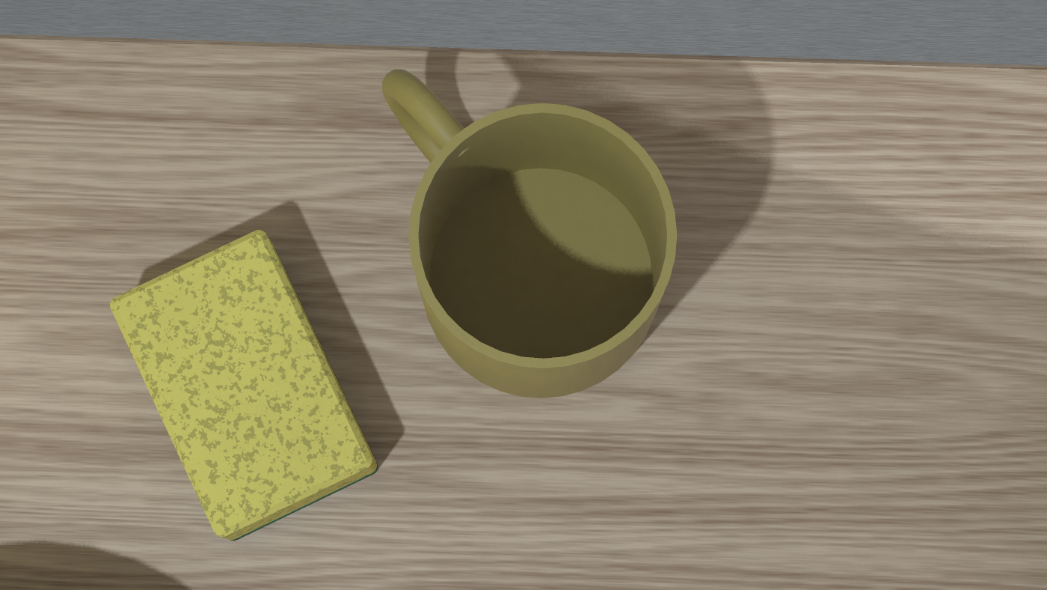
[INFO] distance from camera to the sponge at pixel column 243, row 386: 30.9 inches
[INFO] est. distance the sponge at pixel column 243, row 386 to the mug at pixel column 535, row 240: 4.5 inches
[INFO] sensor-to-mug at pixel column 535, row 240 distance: 32.3 inches
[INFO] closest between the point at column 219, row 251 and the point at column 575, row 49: The point at column 219, row 251
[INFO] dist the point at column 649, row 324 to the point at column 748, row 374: 2.2 inches
